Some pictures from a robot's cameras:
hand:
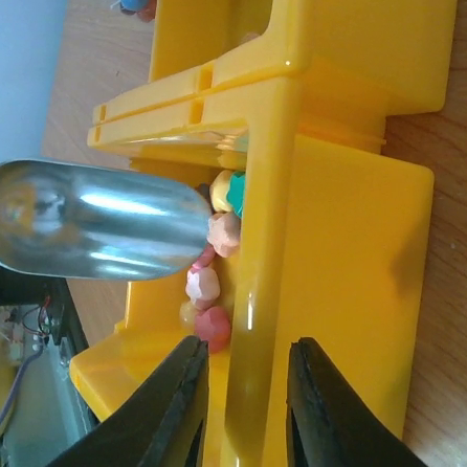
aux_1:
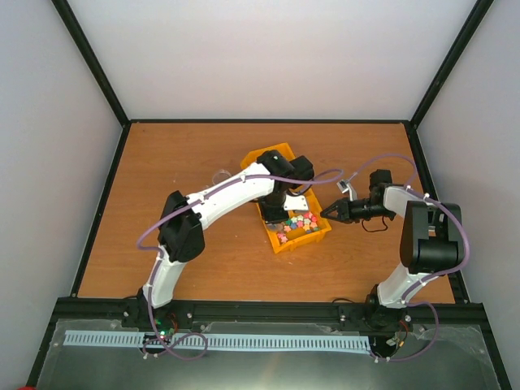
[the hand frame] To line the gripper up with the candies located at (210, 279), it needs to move 2 cm to the left.
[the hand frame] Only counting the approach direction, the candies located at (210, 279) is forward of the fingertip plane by 11 cm.
